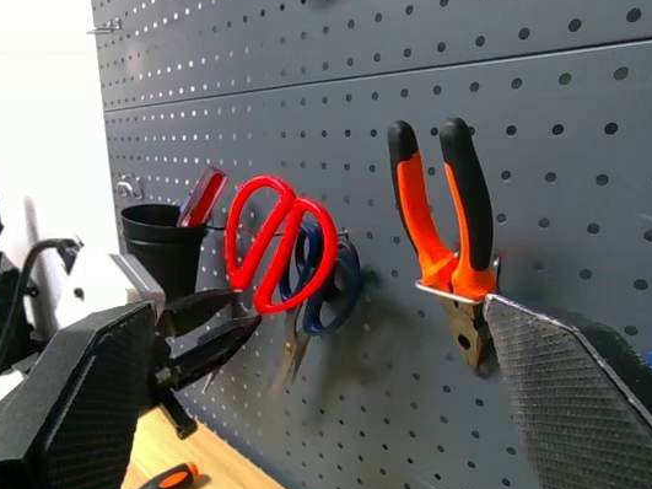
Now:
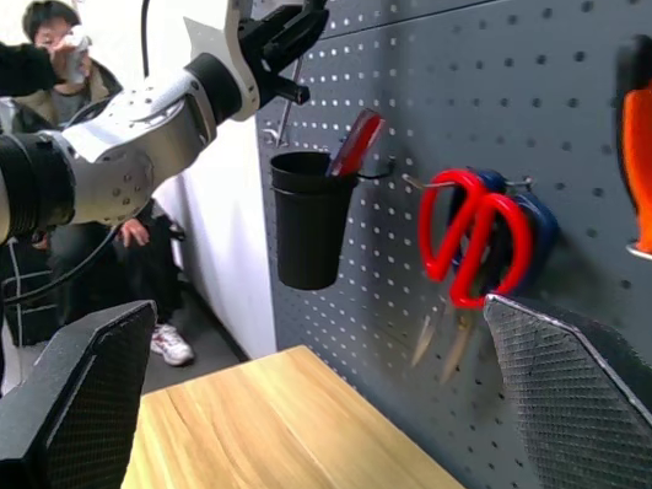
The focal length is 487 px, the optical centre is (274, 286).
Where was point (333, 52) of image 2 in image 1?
[181, 114]
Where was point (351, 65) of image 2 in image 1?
[199, 127]
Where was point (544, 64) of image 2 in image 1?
[349, 137]
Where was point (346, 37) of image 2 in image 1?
[194, 102]
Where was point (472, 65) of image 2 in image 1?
[297, 134]
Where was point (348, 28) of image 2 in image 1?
[194, 95]
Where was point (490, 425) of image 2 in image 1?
[334, 450]
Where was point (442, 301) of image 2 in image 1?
[287, 339]
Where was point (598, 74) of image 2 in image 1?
[387, 147]
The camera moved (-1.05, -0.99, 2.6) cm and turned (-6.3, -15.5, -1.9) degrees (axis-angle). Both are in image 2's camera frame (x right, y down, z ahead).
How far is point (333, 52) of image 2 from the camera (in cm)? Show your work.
Match in image 1: (181, 114)
Lens distortion: small
Without the rotation = (181, 114) rotated by (6.3, 15.5, 1.9) degrees = (320, 53)
Shift in x = 320 - 333 = -13 px
Pixels from centre = 320 - 274 = 46 px
Depth = (focal length * move right - pixels from centre * move ahead) / shift = (487 * (-1.05) - 46 * 2.6) / (-13) = (-511.35 - 119.6) / (-13) = -630.95 / (-13) = 48.5 cm
